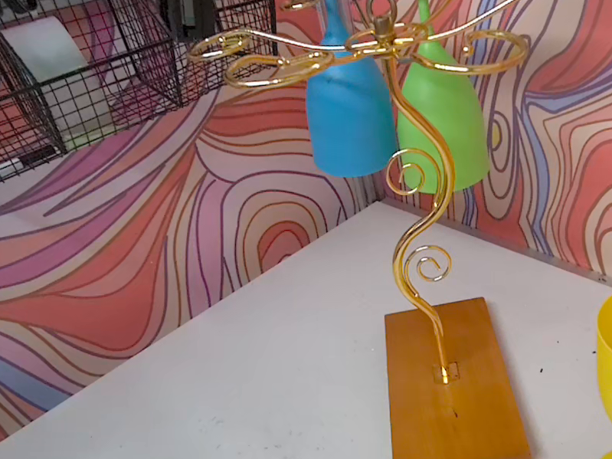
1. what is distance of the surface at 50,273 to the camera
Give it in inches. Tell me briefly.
Estimated at 27.8 in.
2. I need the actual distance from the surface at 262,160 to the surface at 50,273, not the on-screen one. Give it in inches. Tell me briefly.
12.1 in or so.
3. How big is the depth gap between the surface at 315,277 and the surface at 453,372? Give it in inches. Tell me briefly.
Estimated 10.1 in.
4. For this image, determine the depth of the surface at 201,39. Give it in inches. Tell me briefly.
16.3 in.
